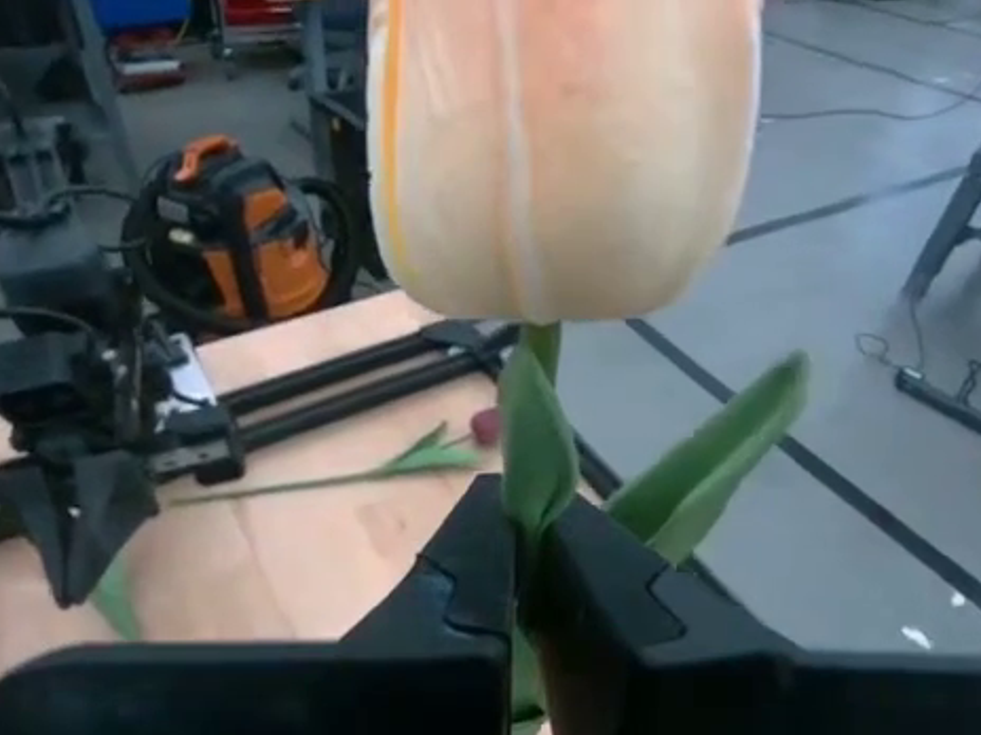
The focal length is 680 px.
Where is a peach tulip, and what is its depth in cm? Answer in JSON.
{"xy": [563, 106], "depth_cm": 7.8}
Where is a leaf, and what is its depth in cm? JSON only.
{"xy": [538, 453], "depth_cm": 9.5}
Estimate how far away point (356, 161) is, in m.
2.26
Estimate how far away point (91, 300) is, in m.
0.41
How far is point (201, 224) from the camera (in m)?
1.71
